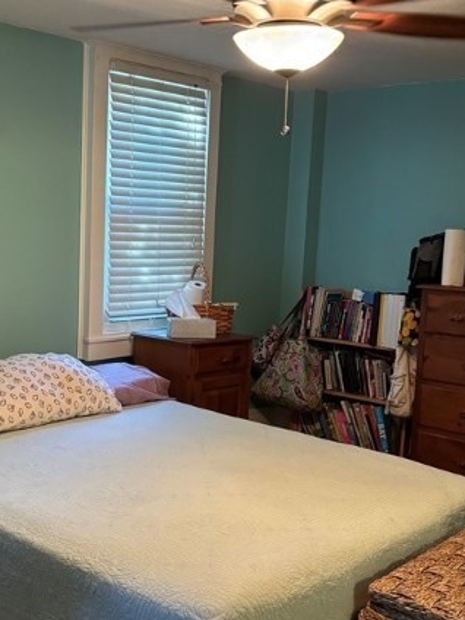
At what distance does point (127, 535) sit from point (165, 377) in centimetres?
197

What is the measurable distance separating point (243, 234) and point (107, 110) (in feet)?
4.26

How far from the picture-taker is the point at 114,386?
361 cm

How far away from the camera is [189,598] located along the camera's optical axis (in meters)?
1.79

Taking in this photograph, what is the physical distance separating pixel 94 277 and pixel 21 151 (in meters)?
0.73

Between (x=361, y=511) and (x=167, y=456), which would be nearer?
(x=361, y=511)

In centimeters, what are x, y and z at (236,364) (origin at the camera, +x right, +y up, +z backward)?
(2, -30, -425)

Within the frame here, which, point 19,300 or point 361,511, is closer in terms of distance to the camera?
point 361,511

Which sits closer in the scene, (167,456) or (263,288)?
(167,456)

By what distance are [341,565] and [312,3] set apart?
1.52 metres

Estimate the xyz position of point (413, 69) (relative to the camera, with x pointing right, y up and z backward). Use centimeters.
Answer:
(94, 126, -422)

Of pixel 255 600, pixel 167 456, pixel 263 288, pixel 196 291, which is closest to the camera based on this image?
pixel 255 600

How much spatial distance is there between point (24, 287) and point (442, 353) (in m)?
2.14

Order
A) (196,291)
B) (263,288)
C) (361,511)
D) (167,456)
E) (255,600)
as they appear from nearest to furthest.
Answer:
(255,600)
(361,511)
(167,456)
(196,291)
(263,288)

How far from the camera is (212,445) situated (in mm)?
3026

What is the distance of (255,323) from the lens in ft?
16.7

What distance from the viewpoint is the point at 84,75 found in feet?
12.6

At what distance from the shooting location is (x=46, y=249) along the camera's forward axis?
12.4 feet

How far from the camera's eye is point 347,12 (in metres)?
2.42

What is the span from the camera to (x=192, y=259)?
180 inches

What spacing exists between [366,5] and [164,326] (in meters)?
2.05

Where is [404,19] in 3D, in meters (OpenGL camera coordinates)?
(0.62, 1.05, -2.91)

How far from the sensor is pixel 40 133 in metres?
3.70
